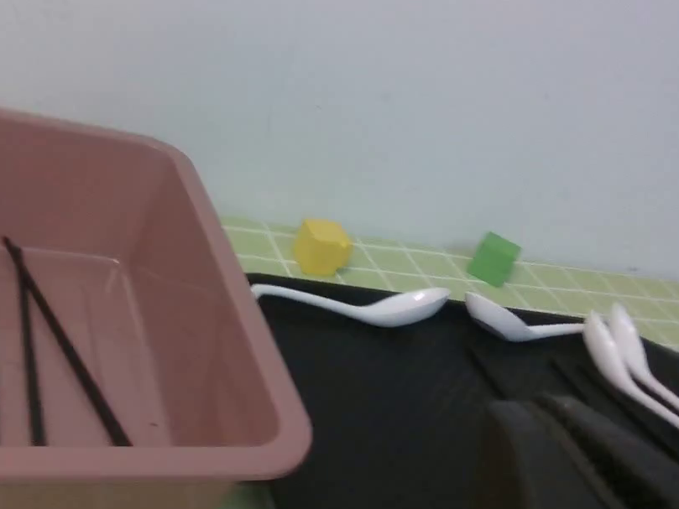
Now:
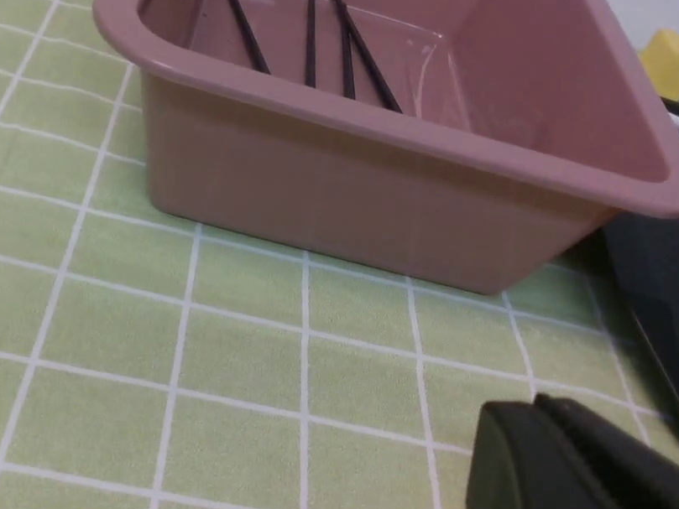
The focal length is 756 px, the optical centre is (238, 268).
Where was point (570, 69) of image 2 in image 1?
[215, 310]
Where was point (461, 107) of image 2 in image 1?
[143, 334]
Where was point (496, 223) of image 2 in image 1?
[159, 497]
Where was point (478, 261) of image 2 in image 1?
out of view
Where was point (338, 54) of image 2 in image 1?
[20, 305]
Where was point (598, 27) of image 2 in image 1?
[228, 276]
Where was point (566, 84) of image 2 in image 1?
[214, 324]
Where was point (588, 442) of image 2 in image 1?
on the gripper
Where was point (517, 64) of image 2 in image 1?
[179, 297]
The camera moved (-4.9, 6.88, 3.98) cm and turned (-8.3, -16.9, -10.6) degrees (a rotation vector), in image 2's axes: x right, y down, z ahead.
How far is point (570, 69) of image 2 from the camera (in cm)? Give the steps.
In image 1: (215, 310)
Lens distortion: small
Corrected for the turn = (215, 310) rotated by (8.3, 16.9, 10.6) degrees = (445, 216)
Parallax in y = 216 - 69 = 147 px
Pixels from centre = 216 - 268 = -52 px
Depth = (focal length × move down - pixels from centre × move ahead) / parallax = (756 × 6.88 - (-52) × 3.98) / 147 = (5201.28 - (-206.96)) / 147 = 5408.24 / 147 = 36.8 cm
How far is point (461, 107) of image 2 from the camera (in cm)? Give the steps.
In image 1: (143, 334)
Lens distortion: small
Corrected for the turn = (143, 334) rotated by (8.3, 16.9, 10.6) degrees = (366, 226)
Parallax in y = 226 - 107 = 119 px
Pixels from centre = 226 - 268 = -42 px
Depth = (focal length × move down - pixels from centre × move ahead) / parallax = (756 × 6.88 - (-42) × 3.98) / 119 = (5201.28 - (-167.16)) / 119 = 5368.44 / 119 = 45.1 cm
